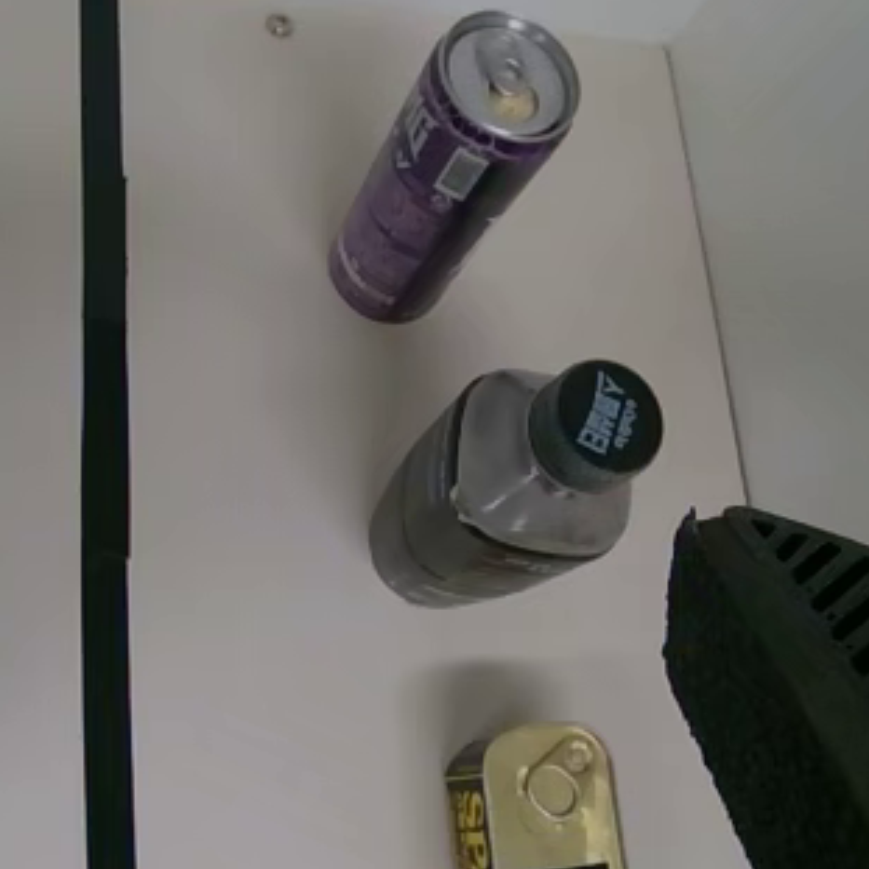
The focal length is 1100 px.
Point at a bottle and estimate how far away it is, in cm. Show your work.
Location: (512, 490)
Endpoints: (474, 383), (553, 574)
Apparent size = √((553 − 474)² + (574 − 383)²) = 207 px
Actual size ≈ 7.2 cm
Depth = focal length × actual size / apparent size = 1100 × 7.2 / 207 = 38.3 cm
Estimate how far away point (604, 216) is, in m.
0.573
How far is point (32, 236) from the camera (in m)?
0.480
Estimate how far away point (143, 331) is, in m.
0.482
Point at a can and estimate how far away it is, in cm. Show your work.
Location: (487, 113)
Endpoints: (388, 134), (510, 203)
Apparent size = √((510 − 388)² + (203 − 134)²) = 140 px
Actual size ≈ 5.3 cm
Depth = focal length × actual size / apparent size = 1100 × 5.3 / 140 = 41.6 cm
